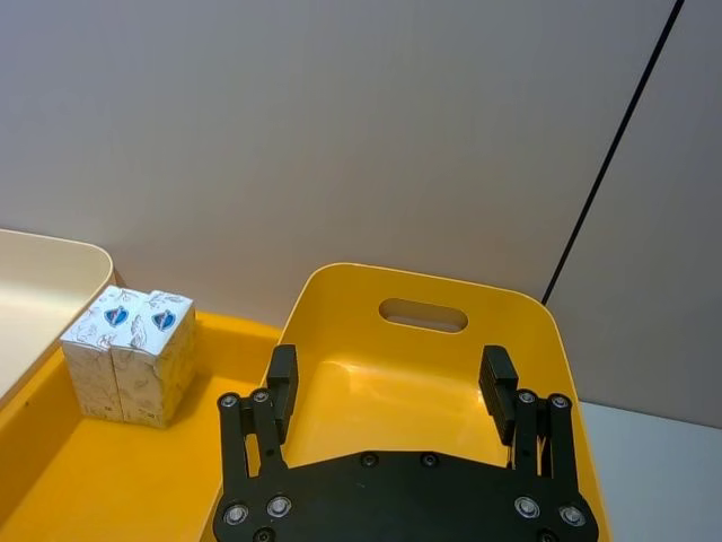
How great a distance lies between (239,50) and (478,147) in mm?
173

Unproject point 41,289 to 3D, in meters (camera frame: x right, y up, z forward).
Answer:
(-0.338, -0.020, 0.462)

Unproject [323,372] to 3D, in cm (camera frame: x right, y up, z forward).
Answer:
(-3.8, -9.7, 42.7)

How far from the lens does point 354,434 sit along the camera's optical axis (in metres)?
0.386

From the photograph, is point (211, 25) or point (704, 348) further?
point (704, 348)

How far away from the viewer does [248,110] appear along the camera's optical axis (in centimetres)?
31.7

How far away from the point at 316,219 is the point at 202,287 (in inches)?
5.98

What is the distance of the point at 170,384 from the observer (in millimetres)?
349

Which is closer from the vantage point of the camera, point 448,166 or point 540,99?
point 540,99

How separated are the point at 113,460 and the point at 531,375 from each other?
344mm

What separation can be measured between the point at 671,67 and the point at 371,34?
0.579ft

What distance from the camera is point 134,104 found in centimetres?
33.1

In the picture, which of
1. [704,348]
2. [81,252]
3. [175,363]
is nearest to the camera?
[175,363]

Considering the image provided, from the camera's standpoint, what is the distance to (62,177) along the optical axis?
38.7cm

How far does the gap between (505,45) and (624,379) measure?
31.9 centimetres

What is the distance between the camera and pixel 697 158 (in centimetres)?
28.1

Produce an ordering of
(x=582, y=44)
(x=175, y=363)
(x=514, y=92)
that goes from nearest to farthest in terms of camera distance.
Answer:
(x=582, y=44)
(x=514, y=92)
(x=175, y=363)

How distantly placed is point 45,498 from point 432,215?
0.354 meters

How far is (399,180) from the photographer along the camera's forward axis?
0.330m

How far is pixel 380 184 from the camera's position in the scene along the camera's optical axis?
0.335 m

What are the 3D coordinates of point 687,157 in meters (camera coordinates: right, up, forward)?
(0.208, 0.073, 0.282)

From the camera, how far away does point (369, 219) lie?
0.356 meters

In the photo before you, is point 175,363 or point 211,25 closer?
point 211,25
